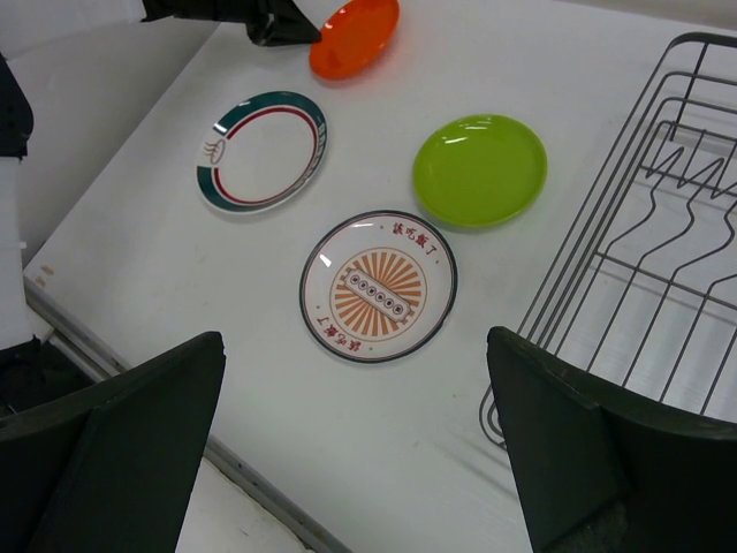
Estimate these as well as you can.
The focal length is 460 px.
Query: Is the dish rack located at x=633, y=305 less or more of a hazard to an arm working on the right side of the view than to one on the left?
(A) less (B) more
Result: (B) more
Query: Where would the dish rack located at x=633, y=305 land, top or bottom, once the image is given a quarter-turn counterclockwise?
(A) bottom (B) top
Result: (B) top
